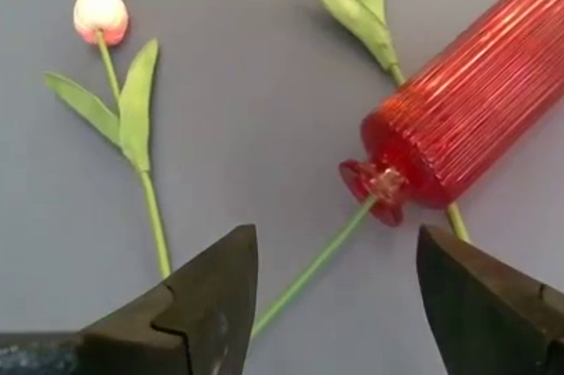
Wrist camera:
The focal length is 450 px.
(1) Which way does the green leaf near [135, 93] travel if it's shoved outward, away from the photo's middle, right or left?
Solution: Left.
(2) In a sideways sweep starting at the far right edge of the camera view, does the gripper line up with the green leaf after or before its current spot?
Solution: After.
